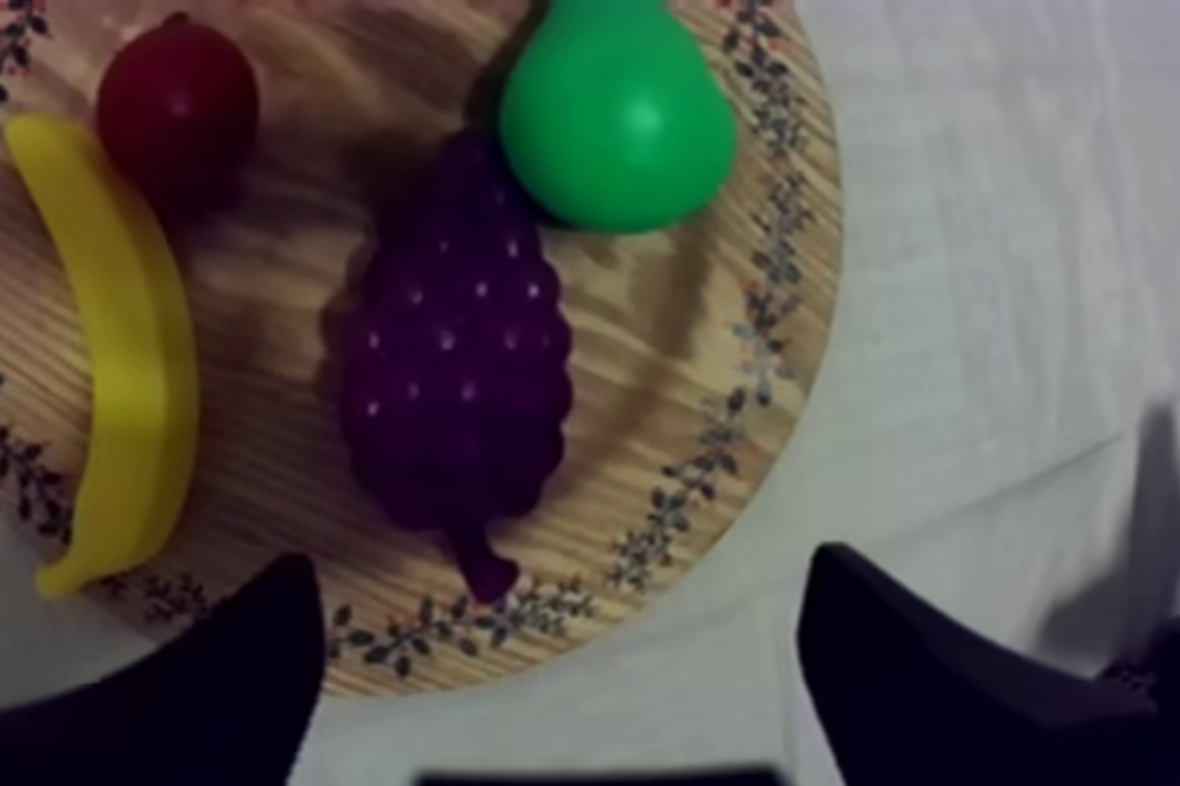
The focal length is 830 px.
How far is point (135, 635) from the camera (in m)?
0.268
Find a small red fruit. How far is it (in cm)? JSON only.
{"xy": [173, 109], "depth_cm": 19.7}
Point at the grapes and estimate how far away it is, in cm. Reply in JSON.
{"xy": [457, 353], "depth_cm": 22.2}
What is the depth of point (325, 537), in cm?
27.0
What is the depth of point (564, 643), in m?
0.286
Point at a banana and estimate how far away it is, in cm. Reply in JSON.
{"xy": [118, 353], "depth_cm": 21.2}
